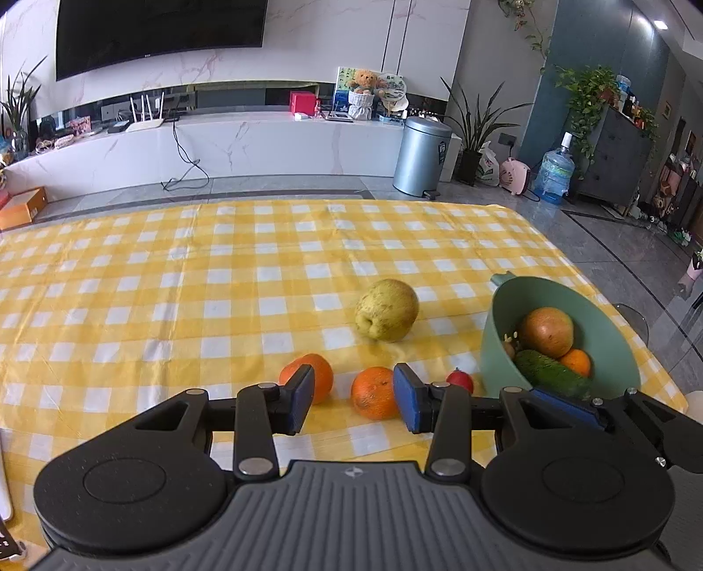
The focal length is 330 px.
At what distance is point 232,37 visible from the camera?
1164mm

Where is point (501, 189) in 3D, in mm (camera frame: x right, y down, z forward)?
(1043, -731, 2060)

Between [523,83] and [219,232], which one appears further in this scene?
[523,83]

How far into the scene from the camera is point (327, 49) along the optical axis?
1.419m

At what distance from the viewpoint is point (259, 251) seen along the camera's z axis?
42.3 cm

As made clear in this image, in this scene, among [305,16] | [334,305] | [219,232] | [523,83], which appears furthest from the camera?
[523,83]

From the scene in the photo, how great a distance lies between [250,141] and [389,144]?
0.740 m

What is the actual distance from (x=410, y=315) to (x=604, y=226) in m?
2.755

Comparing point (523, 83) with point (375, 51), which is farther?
point (523, 83)

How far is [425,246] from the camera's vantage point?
0.495 m

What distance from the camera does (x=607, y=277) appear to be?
1411 mm

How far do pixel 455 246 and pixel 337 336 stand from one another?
278 mm

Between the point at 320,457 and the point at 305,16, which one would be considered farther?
the point at 305,16

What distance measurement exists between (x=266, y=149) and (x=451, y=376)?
1.551 m

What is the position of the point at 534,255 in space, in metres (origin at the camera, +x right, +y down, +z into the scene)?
(0.337, -0.070, 0.537)

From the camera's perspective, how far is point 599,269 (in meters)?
1.458

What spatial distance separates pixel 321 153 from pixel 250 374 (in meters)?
1.553

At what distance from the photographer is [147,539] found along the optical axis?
3.4cm

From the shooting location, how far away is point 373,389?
25.3 centimetres

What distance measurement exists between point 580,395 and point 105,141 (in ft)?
6.229

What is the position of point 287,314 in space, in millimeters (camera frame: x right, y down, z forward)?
(-70, 23, 347)

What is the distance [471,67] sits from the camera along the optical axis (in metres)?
1.657

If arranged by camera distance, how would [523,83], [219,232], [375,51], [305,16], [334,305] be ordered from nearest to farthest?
1. [334,305]
2. [219,232]
3. [305,16]
4. [375,51]
5. [523,83]
